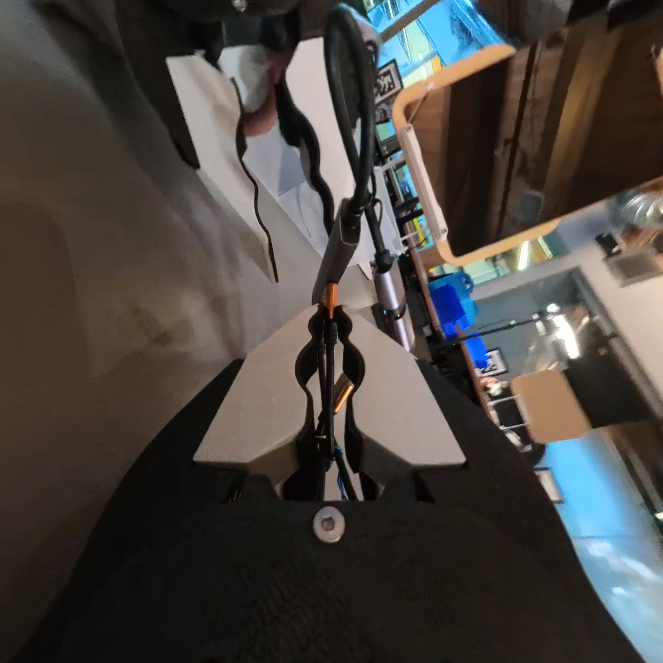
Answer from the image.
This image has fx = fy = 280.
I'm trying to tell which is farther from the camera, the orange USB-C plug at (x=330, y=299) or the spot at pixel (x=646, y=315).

It would be the spot at pixel (x=646, y=315).

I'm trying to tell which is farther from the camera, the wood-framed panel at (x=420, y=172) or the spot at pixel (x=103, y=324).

It would be the wood-framed panel at (x=420, y=172).

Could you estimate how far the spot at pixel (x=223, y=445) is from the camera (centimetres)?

The spot at pixel (x=223, y=445) sits about 6.8 cm away.

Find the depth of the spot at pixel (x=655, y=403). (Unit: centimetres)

Looks like 279.5 cm.

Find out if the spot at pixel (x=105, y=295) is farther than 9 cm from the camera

Yes.

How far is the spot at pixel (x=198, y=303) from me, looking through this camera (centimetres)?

It's 16.7 cm away.

